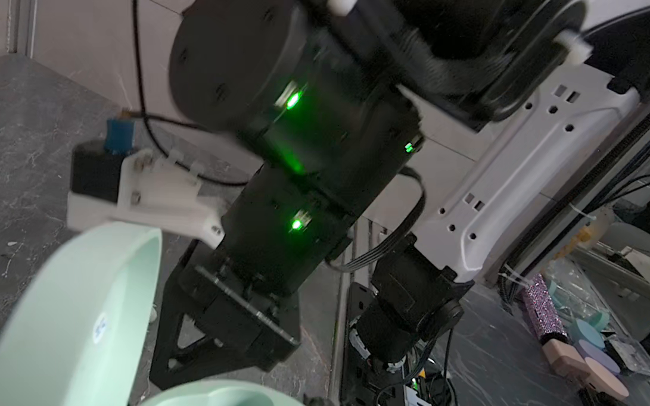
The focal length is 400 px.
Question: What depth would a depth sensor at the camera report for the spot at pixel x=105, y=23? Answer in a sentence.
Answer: The camera is 27.0 inches from the spot at pixel x=105, y=23.

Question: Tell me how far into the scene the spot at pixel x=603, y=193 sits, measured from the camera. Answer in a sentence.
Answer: That's 28.5 inches.

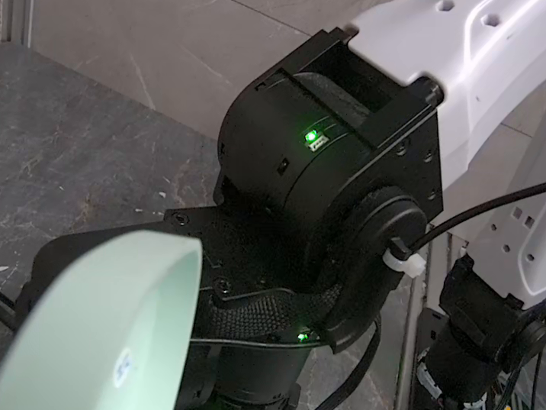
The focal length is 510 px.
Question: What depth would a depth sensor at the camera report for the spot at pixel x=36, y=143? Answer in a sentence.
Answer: The camera is 24.8 inches from the spot at pixel x=36, y=143.

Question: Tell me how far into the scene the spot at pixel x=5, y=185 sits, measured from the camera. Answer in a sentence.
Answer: That's 21.6 inches.

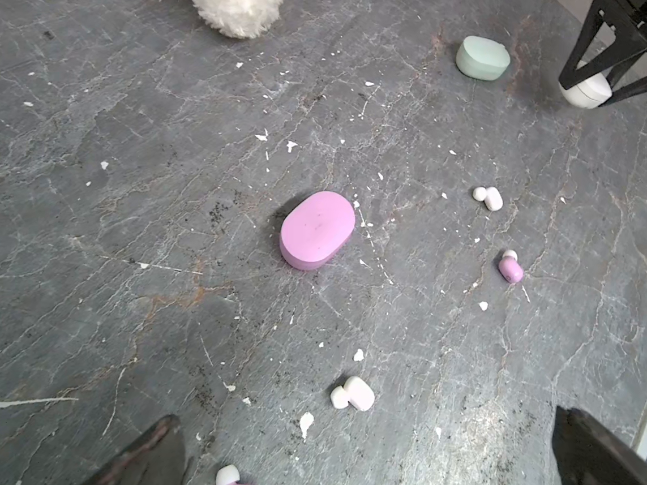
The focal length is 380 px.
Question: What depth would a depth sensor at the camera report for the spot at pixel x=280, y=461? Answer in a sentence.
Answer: The camera is 9.4 inches from the spot at pixel x=280, y=461.

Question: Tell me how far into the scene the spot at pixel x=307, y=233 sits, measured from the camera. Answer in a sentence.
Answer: That's 10.6 inches.

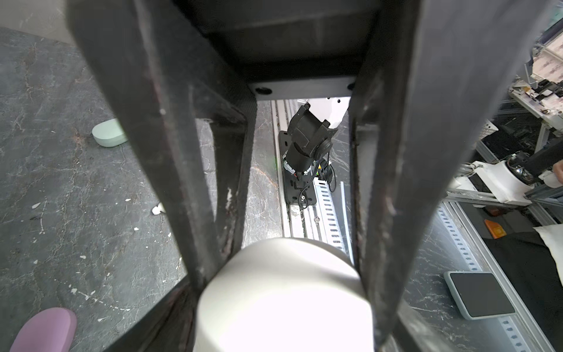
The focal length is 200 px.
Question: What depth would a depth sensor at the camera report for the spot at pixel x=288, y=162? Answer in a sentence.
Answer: The camera is 17.3 inches from the spot at pixel x=288, y=162.

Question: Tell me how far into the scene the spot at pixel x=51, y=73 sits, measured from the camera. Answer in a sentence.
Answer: That's 16.1 inches.

